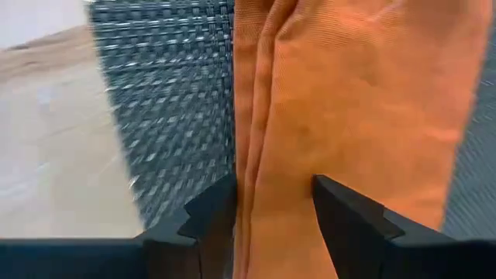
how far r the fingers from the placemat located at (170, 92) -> 2.2 inches
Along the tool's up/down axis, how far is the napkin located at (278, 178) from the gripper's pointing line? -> up by 0.2 inches
